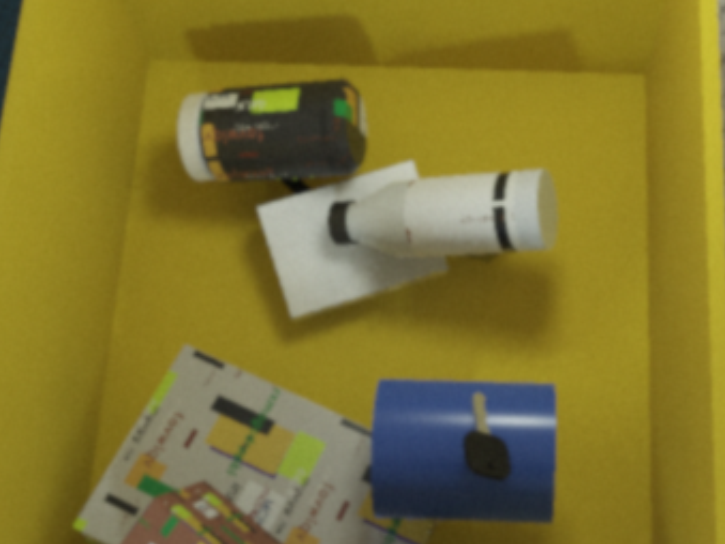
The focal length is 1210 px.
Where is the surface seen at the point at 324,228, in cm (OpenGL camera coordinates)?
(-2.6, 3.1, -84.5)

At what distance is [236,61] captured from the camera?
3.086 ft

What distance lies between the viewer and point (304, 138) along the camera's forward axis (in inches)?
31.86

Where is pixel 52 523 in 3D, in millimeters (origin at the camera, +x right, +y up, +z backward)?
(-192, -156, -767)

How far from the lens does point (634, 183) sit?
884 mm

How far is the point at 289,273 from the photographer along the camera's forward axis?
0.841 metres

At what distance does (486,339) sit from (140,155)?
11.64 inches

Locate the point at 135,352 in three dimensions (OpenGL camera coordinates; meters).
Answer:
(-0.160, -0.057, -0.870)

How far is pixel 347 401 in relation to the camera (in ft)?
2.773

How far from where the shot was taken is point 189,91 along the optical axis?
93.7 centimetres

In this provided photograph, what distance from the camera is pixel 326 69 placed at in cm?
93.5

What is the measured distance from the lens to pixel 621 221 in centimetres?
87.4

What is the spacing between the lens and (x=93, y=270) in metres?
0.829
